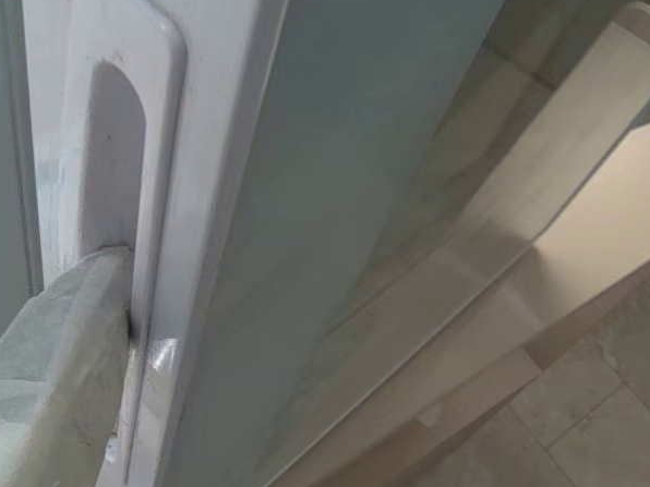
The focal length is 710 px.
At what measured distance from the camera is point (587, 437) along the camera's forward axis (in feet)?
5.141

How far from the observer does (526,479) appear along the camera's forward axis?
1.459m

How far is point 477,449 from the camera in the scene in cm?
145.8

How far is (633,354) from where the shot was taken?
174.8 cm

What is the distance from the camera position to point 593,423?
159.3cm
